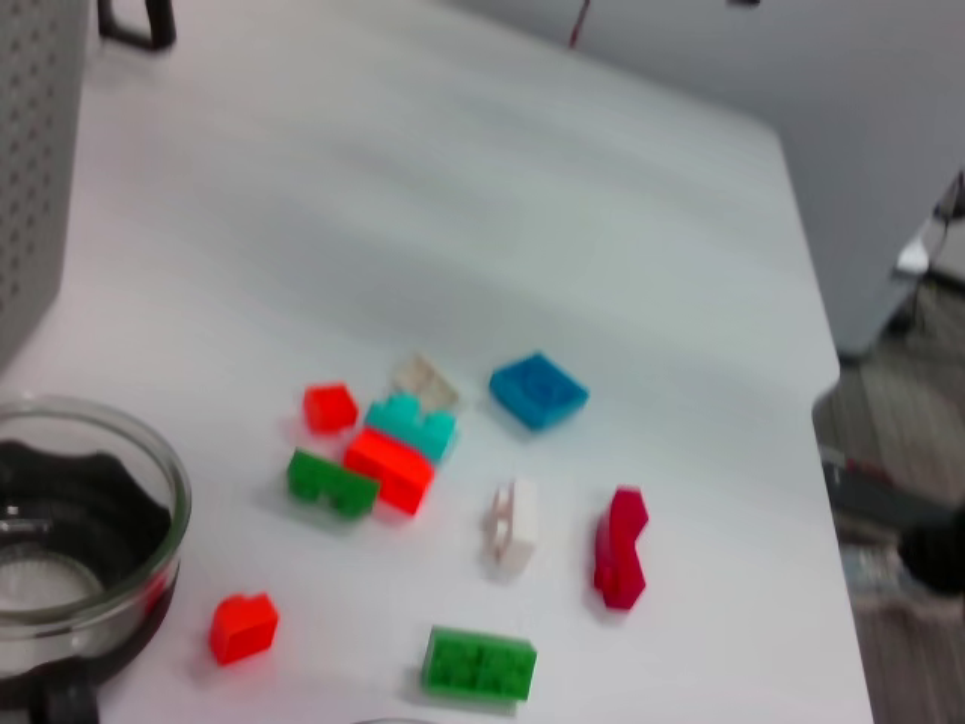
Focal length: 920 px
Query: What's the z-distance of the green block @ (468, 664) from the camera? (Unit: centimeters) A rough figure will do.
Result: Around 27 centimeters.
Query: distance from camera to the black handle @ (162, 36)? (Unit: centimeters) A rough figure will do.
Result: Around 50 centimeters.
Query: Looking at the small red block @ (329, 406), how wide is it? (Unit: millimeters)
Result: Around 19 millimeters.
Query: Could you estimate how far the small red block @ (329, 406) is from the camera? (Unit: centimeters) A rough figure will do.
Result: Around 34 centimeters.
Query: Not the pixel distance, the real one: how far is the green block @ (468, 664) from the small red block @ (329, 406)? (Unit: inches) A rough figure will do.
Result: Around 4 inches.
